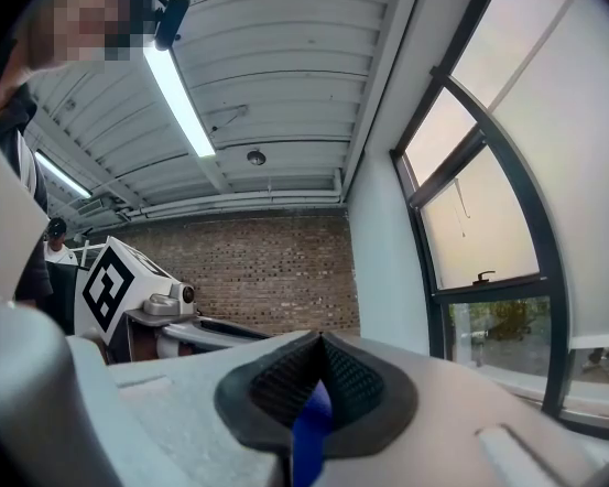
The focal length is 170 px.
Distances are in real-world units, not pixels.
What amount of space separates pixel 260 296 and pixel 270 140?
200.2cm

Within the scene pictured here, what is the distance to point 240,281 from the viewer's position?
2.279 m

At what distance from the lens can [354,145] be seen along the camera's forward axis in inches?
66.94

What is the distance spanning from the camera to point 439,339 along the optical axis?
0.945m

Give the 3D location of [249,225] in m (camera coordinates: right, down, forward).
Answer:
(-0.853, -0.282, 2.532)

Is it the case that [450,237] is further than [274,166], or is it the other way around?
[274,166]

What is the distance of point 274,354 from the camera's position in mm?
75

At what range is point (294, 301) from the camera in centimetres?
218.8

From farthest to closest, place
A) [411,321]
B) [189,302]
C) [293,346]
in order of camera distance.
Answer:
[411,321]
[189,302]
[293,346]

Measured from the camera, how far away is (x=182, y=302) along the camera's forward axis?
0.483ft

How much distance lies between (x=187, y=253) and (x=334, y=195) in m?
2.432

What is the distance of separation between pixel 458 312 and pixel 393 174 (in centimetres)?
140.3

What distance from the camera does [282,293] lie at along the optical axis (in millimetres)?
2223

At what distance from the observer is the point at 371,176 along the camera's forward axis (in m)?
1.610

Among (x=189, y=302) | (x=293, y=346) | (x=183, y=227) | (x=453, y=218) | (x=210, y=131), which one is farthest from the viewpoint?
(x=183, y=227)

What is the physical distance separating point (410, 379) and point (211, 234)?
2892 mm

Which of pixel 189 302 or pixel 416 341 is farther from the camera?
pixel 416 341

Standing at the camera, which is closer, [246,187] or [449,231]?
[449,231]

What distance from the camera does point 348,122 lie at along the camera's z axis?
159.3 cm

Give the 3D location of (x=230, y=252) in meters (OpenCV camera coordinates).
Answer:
(-1.105, 0.134, 2.408)

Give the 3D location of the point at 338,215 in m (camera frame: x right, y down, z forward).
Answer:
(0.535, -0.447, 2.566)

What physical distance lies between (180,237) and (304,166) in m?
2.314

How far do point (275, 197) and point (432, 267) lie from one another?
80.98 inches
